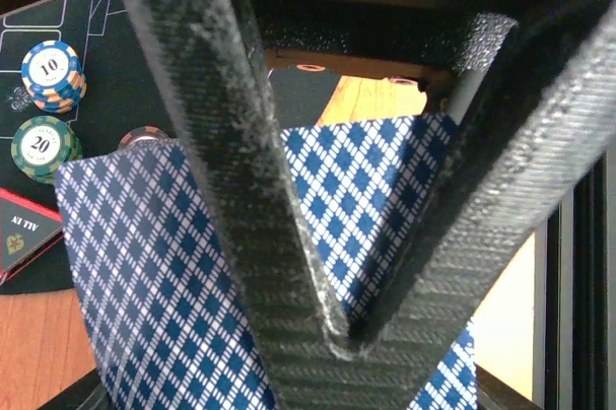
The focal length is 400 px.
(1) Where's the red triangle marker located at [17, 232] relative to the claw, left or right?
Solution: left
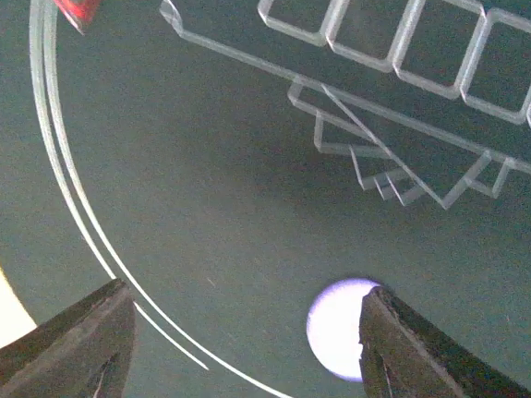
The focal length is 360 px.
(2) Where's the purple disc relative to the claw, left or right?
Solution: right
